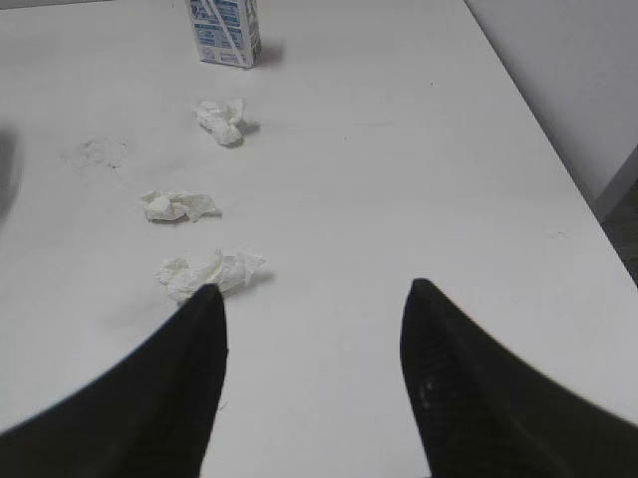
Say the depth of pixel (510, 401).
Around 3 inches.
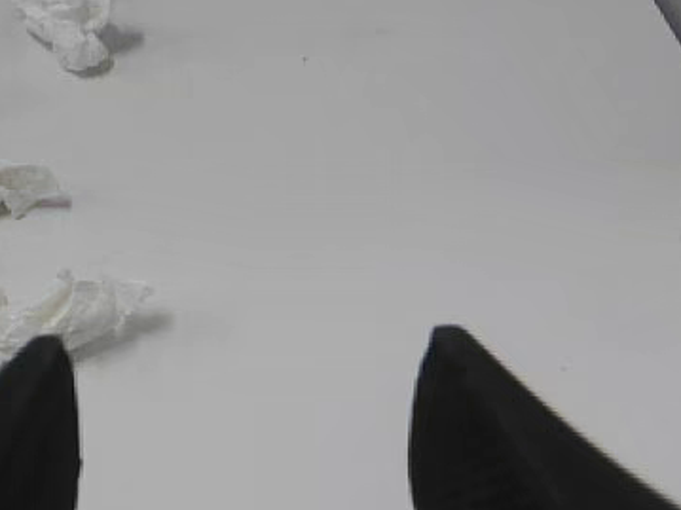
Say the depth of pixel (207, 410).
Around 14 inches.
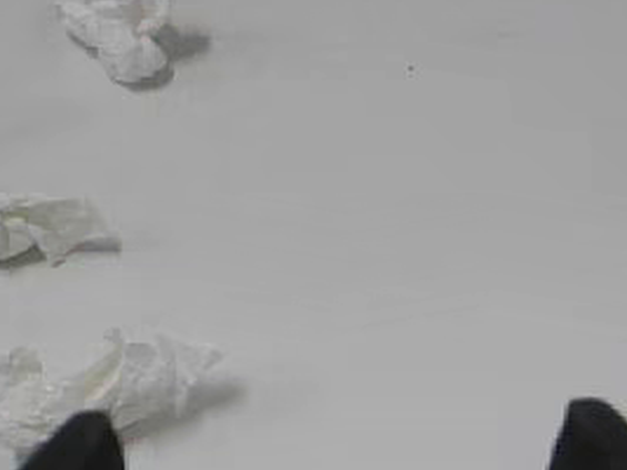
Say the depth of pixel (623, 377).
Around 15 inches.
